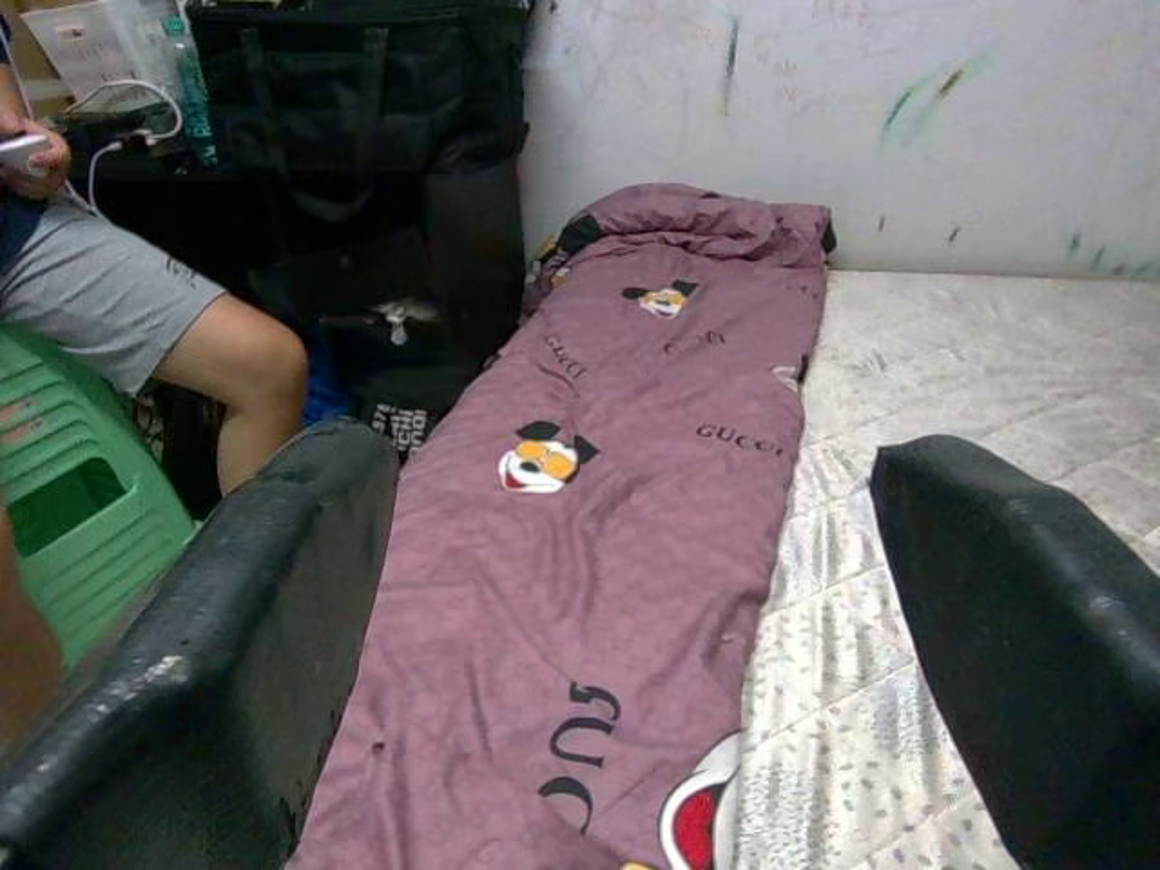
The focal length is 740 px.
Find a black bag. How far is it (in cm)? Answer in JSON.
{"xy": [332, 91], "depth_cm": 100.2}
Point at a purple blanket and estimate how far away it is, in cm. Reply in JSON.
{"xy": [589, 512], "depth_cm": 71.0}
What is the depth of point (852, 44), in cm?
116.4
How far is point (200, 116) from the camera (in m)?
1.293
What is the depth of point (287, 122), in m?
1.039
